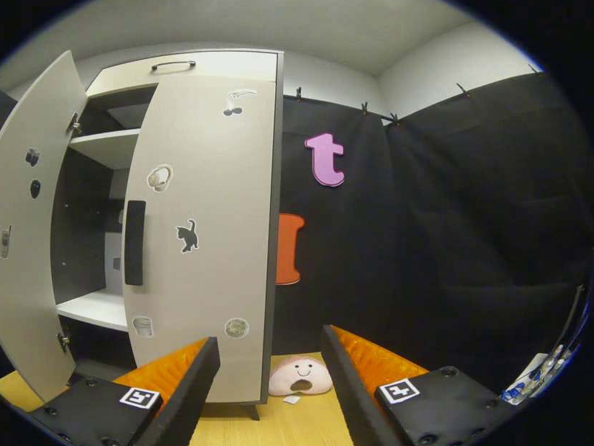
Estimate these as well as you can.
point (348, 195) distance from viewpoint - 1.043 m
sensor-to-pink plush toy @ (300, 377) distance - 0.531 m
camera proximity the white shelf @ (94, 308) vs point (434, 362) - The white shelf @ (94, 308)
point (287, 94) behind point (196, 315) (depth) - 0.719 m
point (240, 119) range from camera - 0.413 m
point (271, 218) observed depth - 0.408 m
